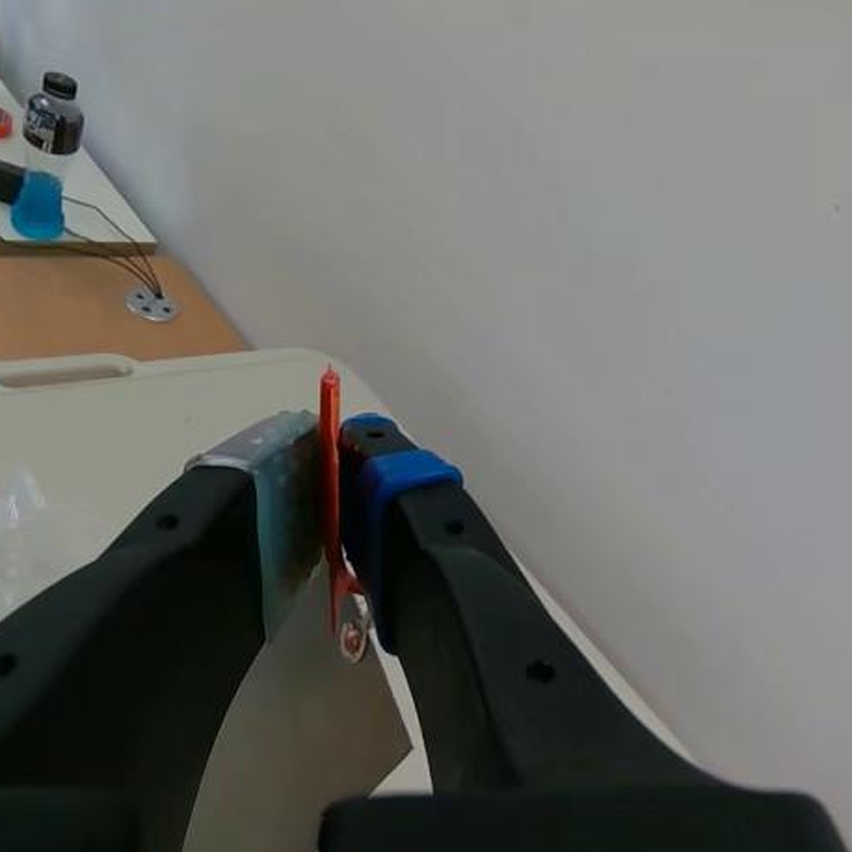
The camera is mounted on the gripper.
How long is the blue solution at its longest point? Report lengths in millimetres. 91 millimeters
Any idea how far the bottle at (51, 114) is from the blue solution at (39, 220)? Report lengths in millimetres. 161 millimeters
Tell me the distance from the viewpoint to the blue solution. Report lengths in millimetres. 1017 millimeters
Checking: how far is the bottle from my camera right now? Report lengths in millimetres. 914 millimeters
